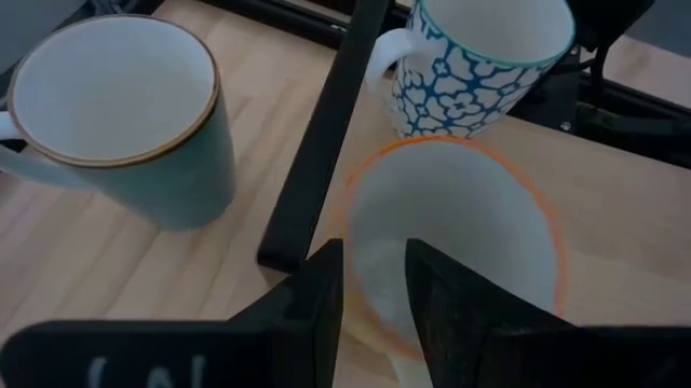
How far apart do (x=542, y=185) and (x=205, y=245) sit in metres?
0.260

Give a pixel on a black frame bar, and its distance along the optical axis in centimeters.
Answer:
(319, 134), 10.3 centimeters

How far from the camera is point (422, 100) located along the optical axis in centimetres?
20.8

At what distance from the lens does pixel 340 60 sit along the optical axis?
11.7 centimetres

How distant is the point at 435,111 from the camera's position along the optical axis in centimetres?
20.9

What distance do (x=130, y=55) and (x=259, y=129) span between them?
0.130 meters

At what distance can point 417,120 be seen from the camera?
0.740 ft

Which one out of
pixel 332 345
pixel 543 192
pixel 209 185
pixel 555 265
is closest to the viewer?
pixel 332 345

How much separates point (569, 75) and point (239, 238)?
1.104ft

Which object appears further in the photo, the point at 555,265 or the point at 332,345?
the point at 555,265

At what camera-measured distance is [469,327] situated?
0.066 meters

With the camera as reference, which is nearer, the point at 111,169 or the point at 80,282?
the point at 111,169

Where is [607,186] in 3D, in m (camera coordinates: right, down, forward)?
(0.208, -0.009, 0.278)

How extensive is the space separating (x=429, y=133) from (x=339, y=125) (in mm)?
139

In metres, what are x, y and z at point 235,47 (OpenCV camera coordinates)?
(-0.110, -0.147, 0.342)

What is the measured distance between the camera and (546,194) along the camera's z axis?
266 millimetres

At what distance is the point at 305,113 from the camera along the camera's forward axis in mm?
320

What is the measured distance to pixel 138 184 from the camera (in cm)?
17.7
